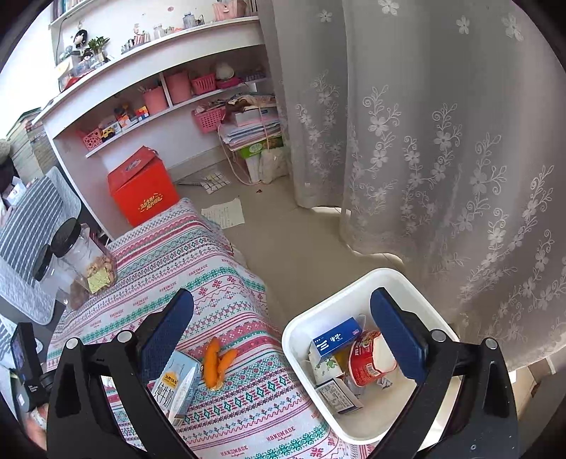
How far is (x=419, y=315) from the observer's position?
0.284m

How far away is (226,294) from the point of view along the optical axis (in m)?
0.337

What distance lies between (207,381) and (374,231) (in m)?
0.510

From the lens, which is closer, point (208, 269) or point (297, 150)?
point (208, 269)

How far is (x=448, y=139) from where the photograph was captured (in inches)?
11.70

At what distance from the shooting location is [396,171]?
0.412 m

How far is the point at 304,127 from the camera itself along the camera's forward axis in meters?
0.581

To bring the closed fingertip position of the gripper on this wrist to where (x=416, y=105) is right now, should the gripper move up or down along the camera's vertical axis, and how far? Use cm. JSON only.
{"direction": "up", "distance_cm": 26.5}

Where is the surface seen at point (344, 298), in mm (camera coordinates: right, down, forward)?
(94, 107, 321)

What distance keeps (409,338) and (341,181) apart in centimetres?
67.8

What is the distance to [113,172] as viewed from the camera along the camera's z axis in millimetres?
812

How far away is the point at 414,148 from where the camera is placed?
1.185ft

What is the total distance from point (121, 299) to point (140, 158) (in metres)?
0.710

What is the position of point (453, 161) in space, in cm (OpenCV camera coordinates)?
(31.4, -12.9, 29.9)

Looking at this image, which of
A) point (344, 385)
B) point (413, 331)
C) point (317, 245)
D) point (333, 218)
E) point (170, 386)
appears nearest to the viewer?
point (413, 331)

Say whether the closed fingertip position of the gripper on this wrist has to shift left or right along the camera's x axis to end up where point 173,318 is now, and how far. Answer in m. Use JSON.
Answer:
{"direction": "left", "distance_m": 0.051}

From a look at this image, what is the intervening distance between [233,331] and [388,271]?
10.28 inches

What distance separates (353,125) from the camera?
0.392 meters

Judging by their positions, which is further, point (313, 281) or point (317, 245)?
point (317, 245)

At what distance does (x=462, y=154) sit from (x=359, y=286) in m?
0.287

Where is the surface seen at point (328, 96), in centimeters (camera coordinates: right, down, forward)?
(11.9, -36.1, 50.0)

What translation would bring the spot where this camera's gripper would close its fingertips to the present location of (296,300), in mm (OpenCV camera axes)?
(36, 160, 463)

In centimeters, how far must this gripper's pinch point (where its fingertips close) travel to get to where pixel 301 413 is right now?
21.1

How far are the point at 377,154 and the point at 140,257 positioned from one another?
1.836ft

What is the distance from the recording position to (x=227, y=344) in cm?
28.0

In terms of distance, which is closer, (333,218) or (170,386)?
(170,386)

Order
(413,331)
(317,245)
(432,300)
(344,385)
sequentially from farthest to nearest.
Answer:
(317,245) → (432,300) → (344,385) → (413,331)
